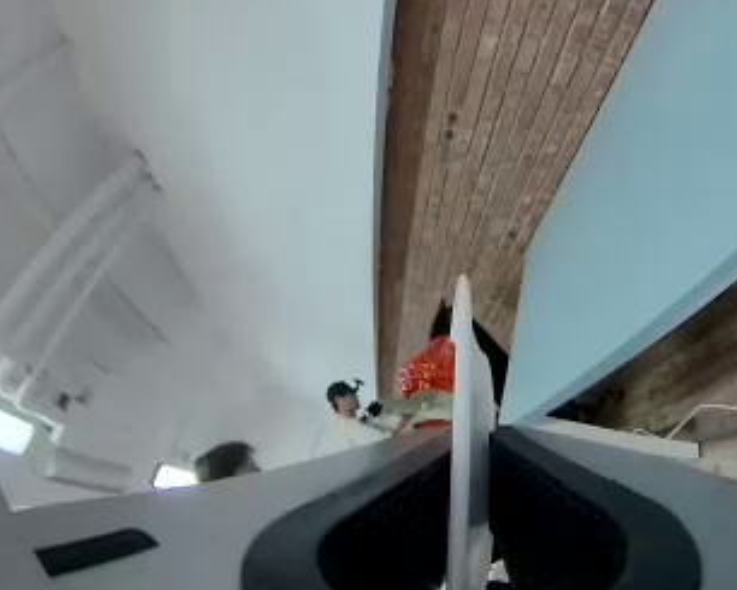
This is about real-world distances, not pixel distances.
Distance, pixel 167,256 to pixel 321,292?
1.58 m

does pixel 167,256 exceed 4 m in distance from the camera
Nope

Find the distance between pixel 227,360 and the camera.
4.21 m

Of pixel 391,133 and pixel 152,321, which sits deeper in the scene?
Pixel 152,321

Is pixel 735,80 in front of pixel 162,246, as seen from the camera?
Yep

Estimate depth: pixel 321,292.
2.21 m

